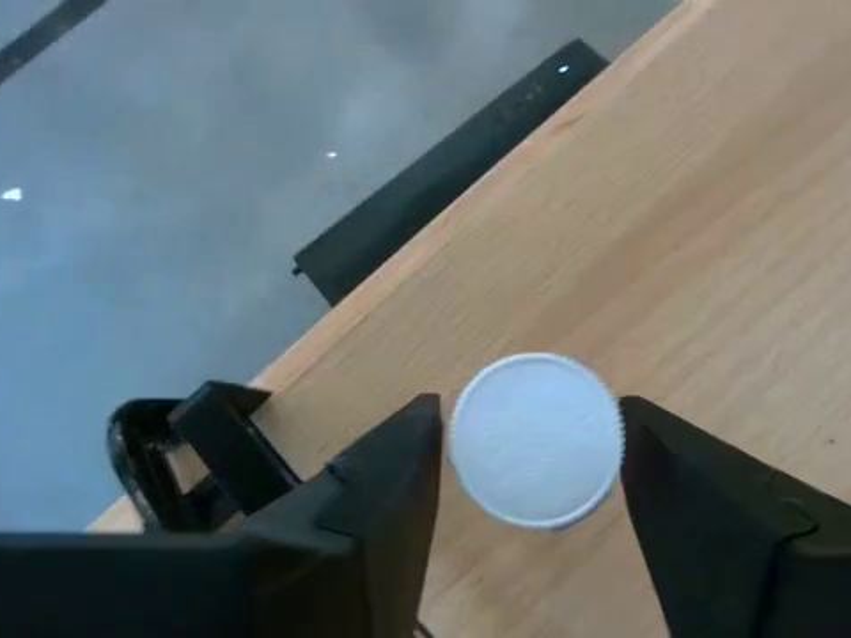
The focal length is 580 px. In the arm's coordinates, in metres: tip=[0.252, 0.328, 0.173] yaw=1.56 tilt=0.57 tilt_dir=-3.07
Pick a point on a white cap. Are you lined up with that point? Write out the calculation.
White cap: pixel (538, 440)
Where the gripper would land: (540, 423)
Offset right in the image ≈ -0.002 m
Offset up in the image ≈ -0.004 m
Image right, in the arm's axes = (cos(yaw), sin(yaw)) = (cos(1.56), sin(1.56)) = (0.011, 1.000)
Image up, in the arm's axes = (-sin(yaw), cos(yaw)) = (-1.000, 0.011)
Move = offset right × image right + offset up × image up = -0.002 × (0.011, 1.000) + (-0.004) × (-1.000, 0.011) = (0.004, -0.002) m
Goal = tip + move = (0.252, 0.328) + (0.004, -0.002) = (0.256, 0.326) m
Length of the move = √(0.004² + (-0.002)²) = 0.004 m
Lined up (within 0.02 m)? 0.004 < 0.02, so yes
